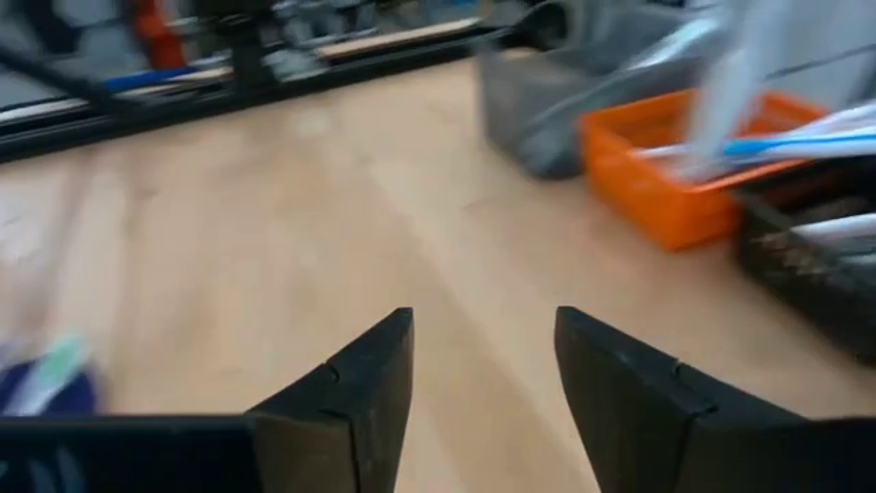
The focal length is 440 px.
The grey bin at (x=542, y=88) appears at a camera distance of 316 millimeters.
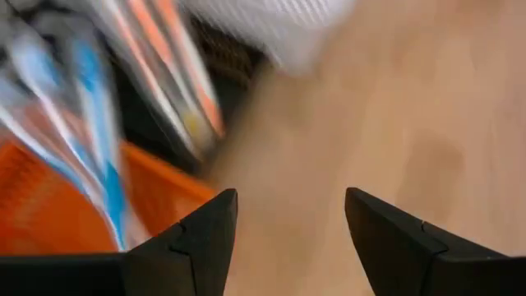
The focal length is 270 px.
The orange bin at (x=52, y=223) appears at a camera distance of 214 millimeters.
